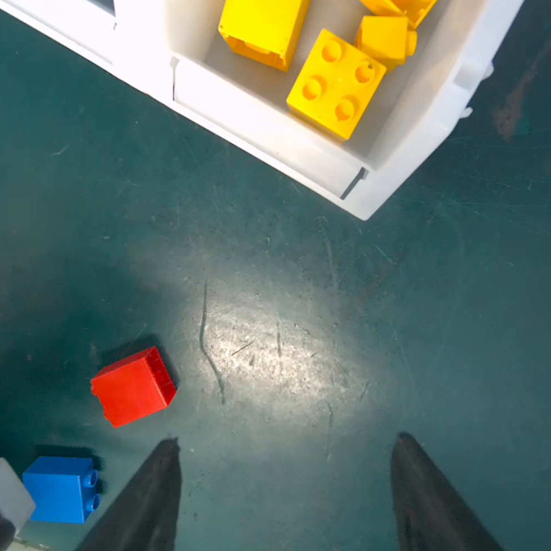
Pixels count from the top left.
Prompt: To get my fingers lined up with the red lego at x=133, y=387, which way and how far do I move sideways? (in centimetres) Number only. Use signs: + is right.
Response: -8.4

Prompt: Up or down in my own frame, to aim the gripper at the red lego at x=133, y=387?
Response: down

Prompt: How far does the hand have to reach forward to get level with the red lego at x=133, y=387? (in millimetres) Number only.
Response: 105

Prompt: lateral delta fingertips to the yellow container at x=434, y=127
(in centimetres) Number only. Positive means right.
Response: 5.4

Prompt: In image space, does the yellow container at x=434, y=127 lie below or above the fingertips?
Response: above

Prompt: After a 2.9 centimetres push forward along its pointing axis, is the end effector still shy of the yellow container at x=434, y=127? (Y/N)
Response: Y

